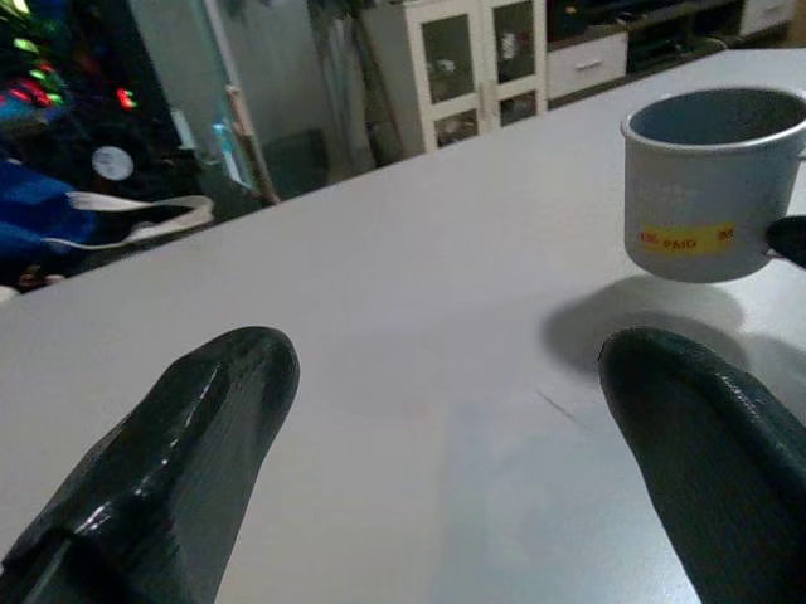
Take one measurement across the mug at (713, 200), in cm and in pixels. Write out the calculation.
True size ≈ 10.1 cm
Opposite edges: (713, 88), (713, 281)
Size in the image = 281 − 88 = 193 px
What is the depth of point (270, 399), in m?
0.091
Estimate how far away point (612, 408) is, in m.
0.102
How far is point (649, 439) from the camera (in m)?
0.089
